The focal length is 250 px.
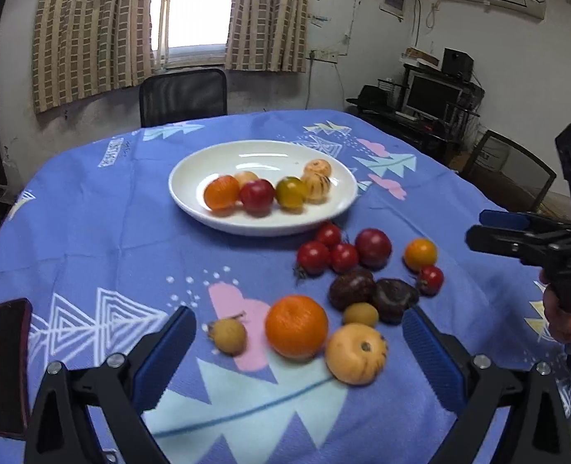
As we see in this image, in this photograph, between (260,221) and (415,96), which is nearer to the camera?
(260,221)

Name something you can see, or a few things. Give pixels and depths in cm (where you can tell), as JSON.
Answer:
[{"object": "white plate", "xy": [199, 166], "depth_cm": 36.1}, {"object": "dark phone", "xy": [6, 365]}, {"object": "tan striped fruit", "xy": [356, 353], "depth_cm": 14.9}, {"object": "mandarin", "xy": [296, 326], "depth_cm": 15.9}, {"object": "tablecloth", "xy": [92, 229], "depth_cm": 25.5}, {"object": "small brown fruit", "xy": [228, 336], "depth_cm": 16.4}]

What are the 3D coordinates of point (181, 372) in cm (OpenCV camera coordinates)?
(-7.7, 10.1, 15.2)

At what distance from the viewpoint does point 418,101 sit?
146.3 cm

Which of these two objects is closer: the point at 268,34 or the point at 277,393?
the point at 277,393

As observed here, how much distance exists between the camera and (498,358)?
152 millimetres

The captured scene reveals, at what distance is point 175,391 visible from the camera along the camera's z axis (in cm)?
13.9

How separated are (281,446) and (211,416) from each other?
4.9 centimetres

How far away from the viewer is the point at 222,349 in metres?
0.164

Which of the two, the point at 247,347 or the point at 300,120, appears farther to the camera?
the point at 300,120

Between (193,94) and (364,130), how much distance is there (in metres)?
0.827

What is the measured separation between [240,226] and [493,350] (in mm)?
275

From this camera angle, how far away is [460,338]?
17.8 cm

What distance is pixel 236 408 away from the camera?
0.136 m

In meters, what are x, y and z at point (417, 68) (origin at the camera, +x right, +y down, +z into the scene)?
(0.905, -1.158, 1.331)

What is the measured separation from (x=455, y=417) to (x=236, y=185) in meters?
0.309

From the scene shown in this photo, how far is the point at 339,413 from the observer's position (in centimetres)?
13.5

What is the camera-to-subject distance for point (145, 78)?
937 millimetres
